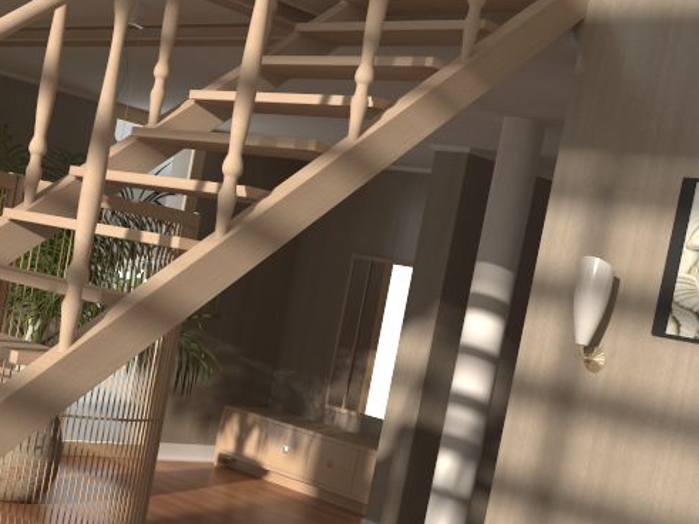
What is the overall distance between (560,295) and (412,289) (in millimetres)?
3402

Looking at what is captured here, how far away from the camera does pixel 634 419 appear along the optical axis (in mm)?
3946

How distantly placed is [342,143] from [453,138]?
11.9ft

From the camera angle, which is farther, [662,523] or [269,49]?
[269,49]

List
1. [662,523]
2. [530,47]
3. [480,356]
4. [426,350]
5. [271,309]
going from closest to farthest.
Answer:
[662,523] < [530,47] < [480,356] < [426,350] < [271,309]

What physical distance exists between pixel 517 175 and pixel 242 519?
9.23ft

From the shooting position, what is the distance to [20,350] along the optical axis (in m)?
2.97

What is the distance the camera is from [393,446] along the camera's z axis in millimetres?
7501

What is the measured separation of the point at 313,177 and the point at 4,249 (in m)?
1.05

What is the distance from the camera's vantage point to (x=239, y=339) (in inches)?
374

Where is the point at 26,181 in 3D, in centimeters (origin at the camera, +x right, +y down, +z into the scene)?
(-101, -25, 392)

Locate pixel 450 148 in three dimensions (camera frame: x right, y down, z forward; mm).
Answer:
(588, -656, 7511)

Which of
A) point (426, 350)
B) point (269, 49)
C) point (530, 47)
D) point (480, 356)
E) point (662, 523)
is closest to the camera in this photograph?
point (662, 523)

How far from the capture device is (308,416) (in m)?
9.49

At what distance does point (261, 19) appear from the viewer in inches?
130

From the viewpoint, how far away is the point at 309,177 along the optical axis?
3468 mm

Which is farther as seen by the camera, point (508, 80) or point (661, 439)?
point (508, 80)

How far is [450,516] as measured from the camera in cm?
595

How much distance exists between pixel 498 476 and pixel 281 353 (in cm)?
563

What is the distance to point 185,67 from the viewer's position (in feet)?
20.8

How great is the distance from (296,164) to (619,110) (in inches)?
225

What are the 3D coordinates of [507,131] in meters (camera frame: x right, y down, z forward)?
(0.74, -0.60, 6.03)

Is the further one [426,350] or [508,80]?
[426,350]
